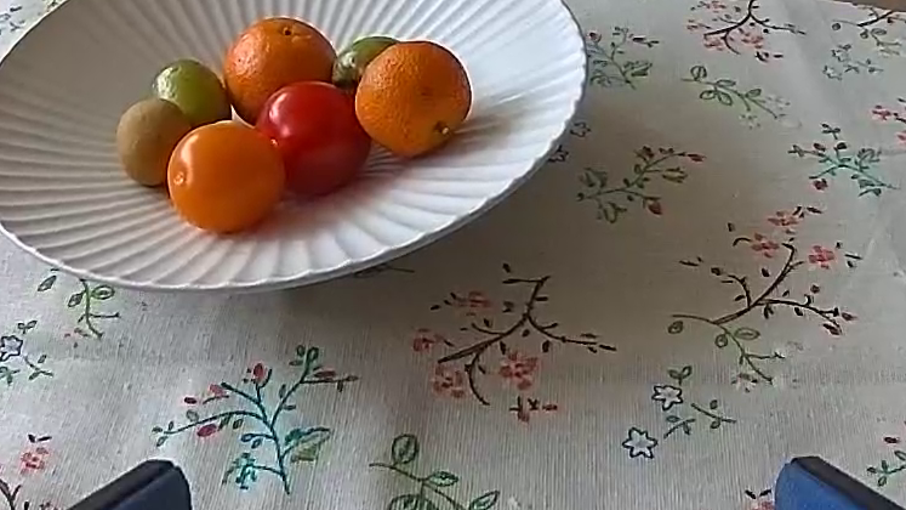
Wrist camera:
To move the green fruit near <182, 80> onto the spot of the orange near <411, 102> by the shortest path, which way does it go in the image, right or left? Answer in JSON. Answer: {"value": "right"}
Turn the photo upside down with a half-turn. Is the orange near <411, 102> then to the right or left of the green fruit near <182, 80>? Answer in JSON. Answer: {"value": "left"}
